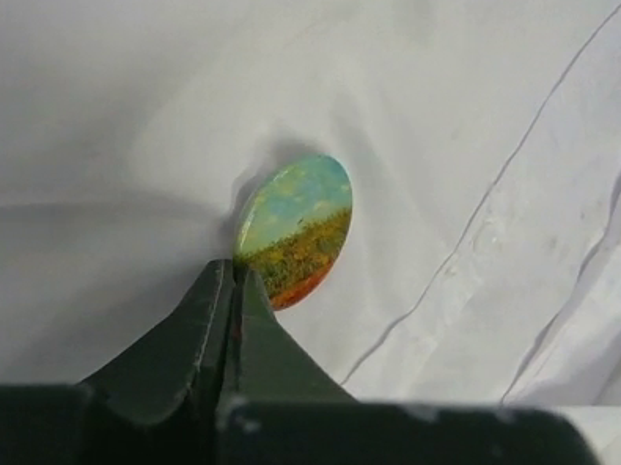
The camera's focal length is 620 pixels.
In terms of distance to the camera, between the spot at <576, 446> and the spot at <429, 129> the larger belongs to the spot at <429, 129>.
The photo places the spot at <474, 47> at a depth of 17 cm.
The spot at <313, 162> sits 14 cm from the camera.
